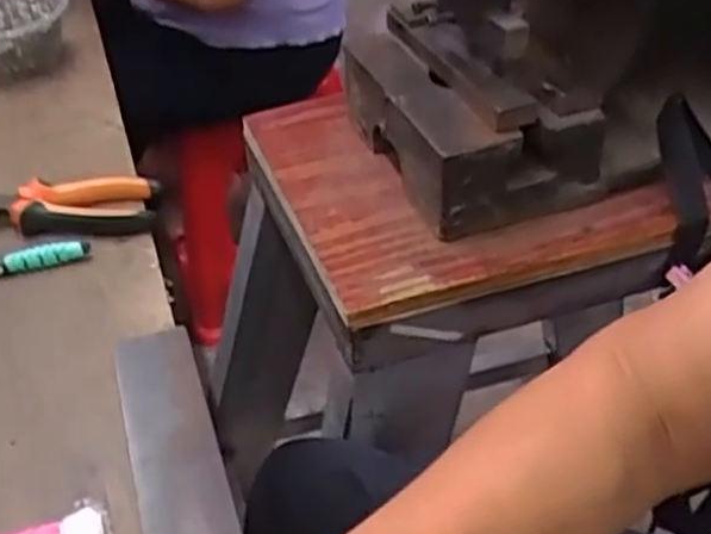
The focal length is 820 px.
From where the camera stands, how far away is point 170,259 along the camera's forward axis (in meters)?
1.48

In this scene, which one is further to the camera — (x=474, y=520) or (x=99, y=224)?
(x=99, y=224)

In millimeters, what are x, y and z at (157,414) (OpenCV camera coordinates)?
(-115, 85, 473)

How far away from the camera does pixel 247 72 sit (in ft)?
4.09

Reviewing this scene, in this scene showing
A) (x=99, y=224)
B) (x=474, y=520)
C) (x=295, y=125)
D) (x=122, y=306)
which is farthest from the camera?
(x=295, y=125)

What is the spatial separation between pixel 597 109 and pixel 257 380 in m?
0.53

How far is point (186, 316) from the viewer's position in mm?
1494

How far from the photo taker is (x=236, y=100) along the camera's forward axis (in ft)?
4.17

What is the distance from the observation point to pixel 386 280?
0.62 metres

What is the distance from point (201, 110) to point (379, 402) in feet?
2.36

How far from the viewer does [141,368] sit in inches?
19.61

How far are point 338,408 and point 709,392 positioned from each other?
1.087 ft

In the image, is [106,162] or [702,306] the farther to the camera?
[106,162]

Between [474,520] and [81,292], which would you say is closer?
[474,520]

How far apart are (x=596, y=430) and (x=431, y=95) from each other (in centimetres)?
35.2

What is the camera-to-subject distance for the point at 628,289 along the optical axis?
2.236ft

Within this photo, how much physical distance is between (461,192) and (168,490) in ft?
1.03

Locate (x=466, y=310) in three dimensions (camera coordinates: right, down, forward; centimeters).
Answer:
(7.9, 3.1, 63.5)

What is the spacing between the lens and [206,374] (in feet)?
4.50

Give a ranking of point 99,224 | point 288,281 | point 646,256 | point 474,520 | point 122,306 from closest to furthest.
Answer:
point 474,520 → point 122,306 → point 99,224 → point 646,256 → point 288,281

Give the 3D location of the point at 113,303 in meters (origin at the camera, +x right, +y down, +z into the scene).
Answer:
(-0.167, 0.026, 0.553)

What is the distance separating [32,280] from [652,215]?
0.47 metres

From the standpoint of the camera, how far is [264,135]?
2.585 ft
